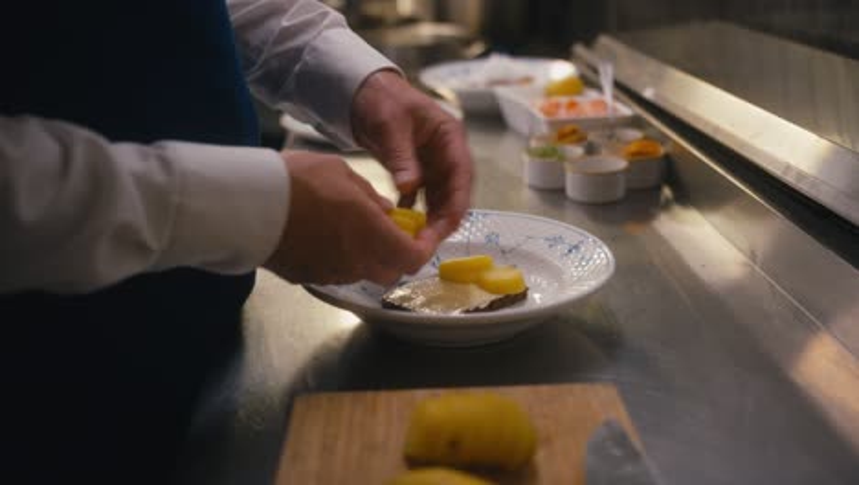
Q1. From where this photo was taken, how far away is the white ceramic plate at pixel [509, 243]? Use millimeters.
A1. Its depth is about 1202 millimeters.

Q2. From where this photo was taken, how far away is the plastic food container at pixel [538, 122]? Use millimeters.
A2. Its depth is about 1639 millimeters.

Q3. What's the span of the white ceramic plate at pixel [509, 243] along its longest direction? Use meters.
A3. I'd put the white ceramic plate at pixel [509, 243] at 0.237 meters.

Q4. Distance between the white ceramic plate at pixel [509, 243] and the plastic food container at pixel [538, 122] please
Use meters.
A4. Looks like 0.462 meters.

